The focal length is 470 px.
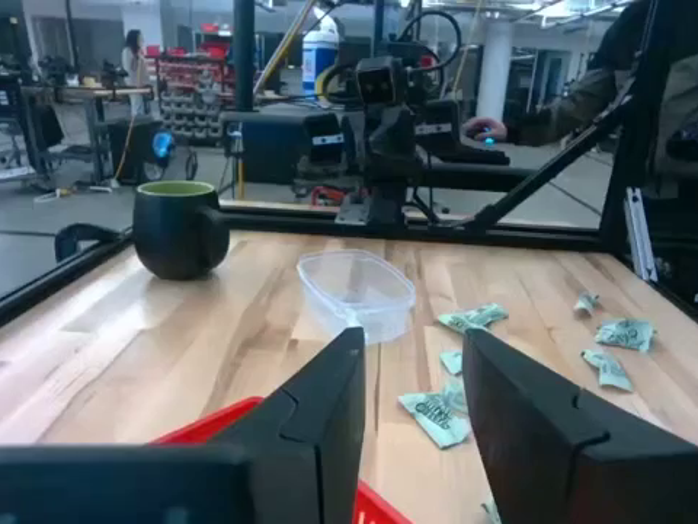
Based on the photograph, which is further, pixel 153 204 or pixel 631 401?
pixel 153 204

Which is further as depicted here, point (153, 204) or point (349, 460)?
point (153, 204)

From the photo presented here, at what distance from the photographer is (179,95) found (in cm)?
348.4

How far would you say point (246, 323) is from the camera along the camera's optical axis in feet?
1.477

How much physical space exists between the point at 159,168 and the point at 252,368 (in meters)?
3.541

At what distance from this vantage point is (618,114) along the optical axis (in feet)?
2.187

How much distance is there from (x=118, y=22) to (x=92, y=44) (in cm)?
25.8

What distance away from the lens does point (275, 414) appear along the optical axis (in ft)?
0.219

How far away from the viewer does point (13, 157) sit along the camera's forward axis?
11.739 ft

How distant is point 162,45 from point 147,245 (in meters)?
3.642

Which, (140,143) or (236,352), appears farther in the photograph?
(140,143)

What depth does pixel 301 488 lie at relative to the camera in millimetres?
50

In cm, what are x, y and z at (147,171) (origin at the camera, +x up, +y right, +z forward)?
(67.8, -149.8, 358.8)

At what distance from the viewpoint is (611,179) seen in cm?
69.4

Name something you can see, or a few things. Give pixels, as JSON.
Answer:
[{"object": "clear container", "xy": [358, 291]}]

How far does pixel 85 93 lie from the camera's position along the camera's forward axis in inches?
139.29

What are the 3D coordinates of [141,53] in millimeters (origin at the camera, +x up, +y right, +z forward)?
(1564, -1549, 3602)

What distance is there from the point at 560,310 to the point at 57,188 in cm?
375.8
